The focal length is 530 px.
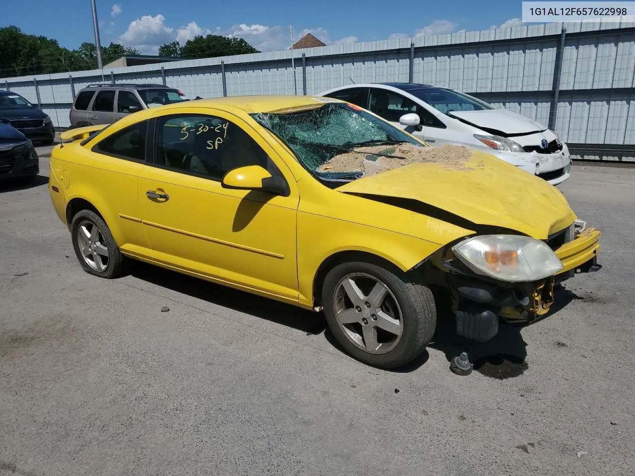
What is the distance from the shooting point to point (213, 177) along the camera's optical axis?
3.97 metres

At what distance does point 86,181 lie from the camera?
4853 mm

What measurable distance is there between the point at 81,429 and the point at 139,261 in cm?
262

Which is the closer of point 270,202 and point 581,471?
point 581,471

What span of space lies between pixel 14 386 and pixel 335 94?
6889 millimetres

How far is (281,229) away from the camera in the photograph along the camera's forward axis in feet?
11.8

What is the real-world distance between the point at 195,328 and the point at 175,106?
1.79 meters

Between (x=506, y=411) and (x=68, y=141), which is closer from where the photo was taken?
(x=506, y=411)

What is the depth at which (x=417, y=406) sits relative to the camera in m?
3.05

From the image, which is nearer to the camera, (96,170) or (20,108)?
(96,170)

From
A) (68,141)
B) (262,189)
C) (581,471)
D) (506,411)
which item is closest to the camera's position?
(581,471)

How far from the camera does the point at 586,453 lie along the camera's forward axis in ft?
8.64

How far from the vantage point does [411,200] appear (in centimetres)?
319

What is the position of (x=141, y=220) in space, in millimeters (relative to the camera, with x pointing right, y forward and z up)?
(-1462, 4450, 145)

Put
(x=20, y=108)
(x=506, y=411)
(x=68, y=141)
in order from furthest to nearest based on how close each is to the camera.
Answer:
(x=20, y=108) > (x=68, y=141) > (x=506, y=411)

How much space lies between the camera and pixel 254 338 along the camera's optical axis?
3910mm

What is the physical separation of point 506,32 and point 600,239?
799cm

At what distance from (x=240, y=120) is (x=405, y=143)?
59.4 inches

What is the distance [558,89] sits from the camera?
1215 centimetres

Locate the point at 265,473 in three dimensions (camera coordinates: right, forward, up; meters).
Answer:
(-0.25, 2.55, -1.12)

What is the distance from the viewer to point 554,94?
12.3 metres

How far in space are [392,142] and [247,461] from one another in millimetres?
2894

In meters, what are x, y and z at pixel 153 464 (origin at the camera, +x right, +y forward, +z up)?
(-0.81, 2.63, -1.11)
